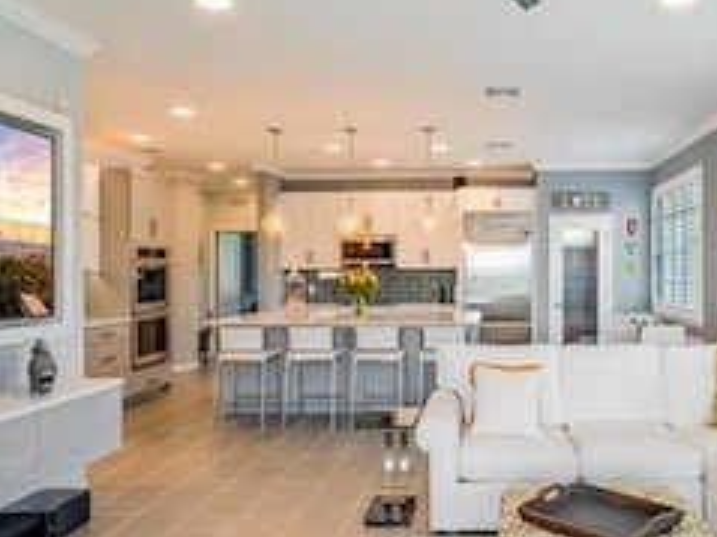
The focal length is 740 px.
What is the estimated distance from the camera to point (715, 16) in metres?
3.66

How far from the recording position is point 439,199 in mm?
9619

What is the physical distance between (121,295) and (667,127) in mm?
5848

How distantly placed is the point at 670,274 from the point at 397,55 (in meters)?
5.00

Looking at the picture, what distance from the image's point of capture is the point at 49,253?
408 centimetres

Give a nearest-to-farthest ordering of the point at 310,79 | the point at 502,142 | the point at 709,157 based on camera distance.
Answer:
the point at 310,79, the point at 709,157, the point at 502,142

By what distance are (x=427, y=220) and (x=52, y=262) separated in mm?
5423

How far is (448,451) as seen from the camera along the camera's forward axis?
3734mm

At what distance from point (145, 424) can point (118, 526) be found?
2.84 metres

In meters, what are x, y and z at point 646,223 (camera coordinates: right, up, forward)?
(3.73, 0.57, 8.89)

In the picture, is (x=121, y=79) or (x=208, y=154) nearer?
(x=121, y=79)

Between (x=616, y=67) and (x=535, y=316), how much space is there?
198 inches

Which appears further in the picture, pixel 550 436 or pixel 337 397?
pixel 337 397

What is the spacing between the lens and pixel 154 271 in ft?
29.4

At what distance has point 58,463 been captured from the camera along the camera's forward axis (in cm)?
361

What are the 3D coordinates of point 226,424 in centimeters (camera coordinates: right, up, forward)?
(-109, -140, 689)

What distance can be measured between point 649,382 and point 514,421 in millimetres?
898

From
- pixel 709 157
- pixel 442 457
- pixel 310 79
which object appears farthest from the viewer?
pixel 709 157

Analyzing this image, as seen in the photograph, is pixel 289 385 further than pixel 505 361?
Yes

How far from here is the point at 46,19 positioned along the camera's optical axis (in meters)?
4.15

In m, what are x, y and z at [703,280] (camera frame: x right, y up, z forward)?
(3.37, -0.12, 6.65)

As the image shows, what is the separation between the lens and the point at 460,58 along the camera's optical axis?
4569 millimetres

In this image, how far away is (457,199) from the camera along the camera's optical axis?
31.0 feet
